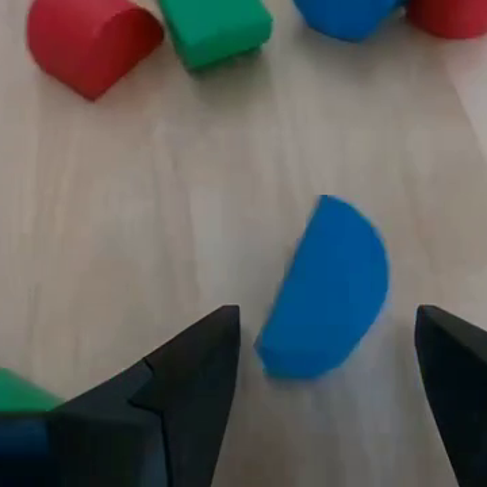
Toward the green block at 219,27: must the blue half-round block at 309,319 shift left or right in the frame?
left
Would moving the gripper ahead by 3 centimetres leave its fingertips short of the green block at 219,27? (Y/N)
Y
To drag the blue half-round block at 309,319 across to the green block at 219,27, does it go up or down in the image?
up
